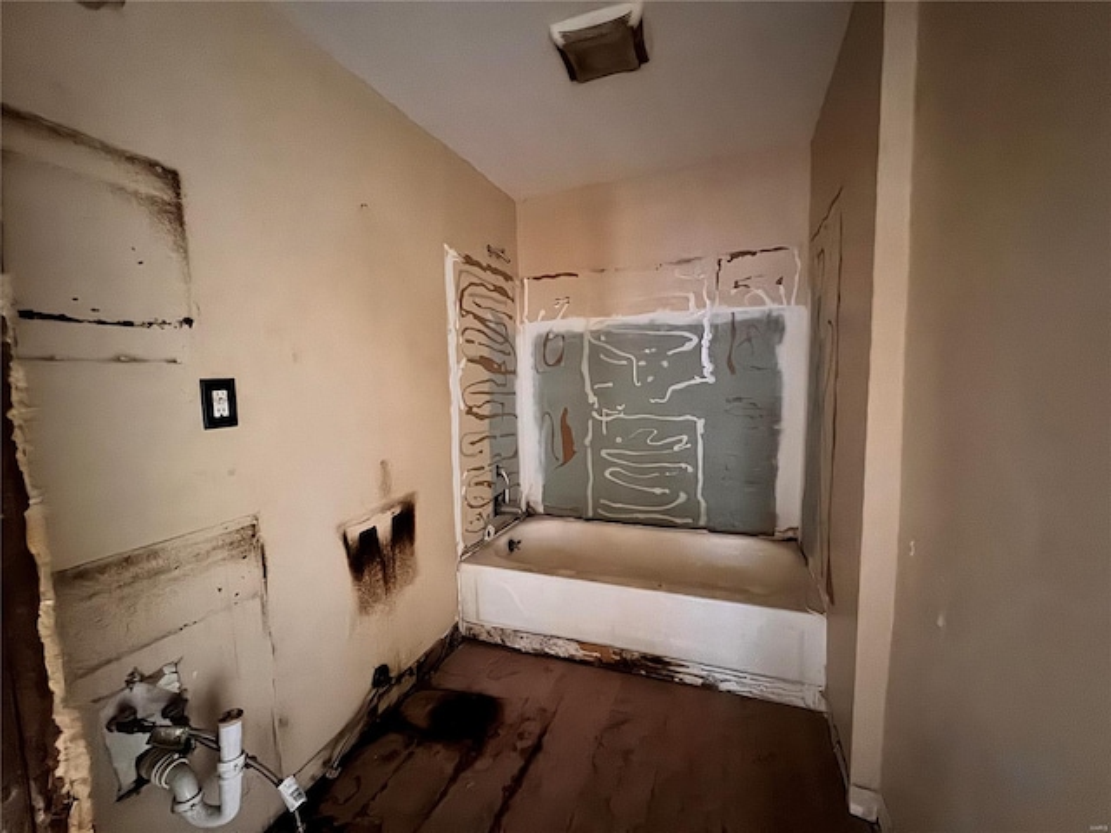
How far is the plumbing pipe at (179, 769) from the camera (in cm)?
100.7
